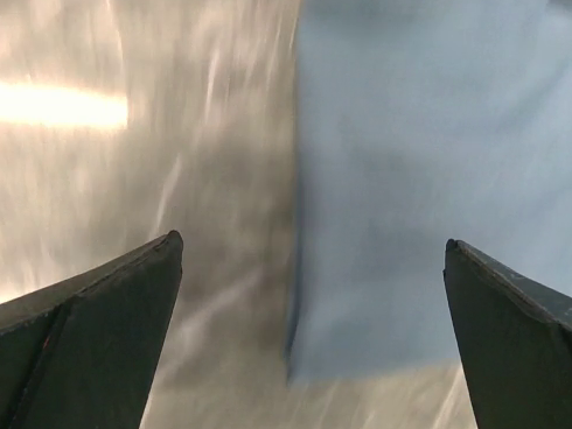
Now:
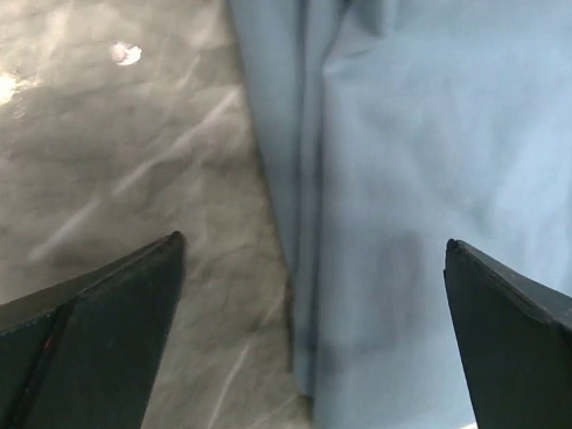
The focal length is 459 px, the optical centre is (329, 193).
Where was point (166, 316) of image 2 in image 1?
on the gripper
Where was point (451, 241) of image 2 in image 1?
on the gripper
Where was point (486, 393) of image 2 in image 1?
on the gripper
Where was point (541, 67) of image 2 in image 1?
out of view
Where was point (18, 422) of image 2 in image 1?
on the gripper
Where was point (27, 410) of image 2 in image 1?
on the gripper
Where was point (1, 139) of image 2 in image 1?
out of view
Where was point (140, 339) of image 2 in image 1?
on the gripper
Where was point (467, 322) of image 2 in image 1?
on the gripper
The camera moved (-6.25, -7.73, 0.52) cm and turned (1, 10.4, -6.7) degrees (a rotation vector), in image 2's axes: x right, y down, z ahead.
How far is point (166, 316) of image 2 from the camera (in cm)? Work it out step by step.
Same point in image 1: it moves with the camera, so can't triangulate
Estimated depth ≈ 13.5 cm
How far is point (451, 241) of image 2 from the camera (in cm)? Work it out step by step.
Same point in image 1: it moves with the camera, so can't triangulate
Estimated depth ≈ 14.3 cm
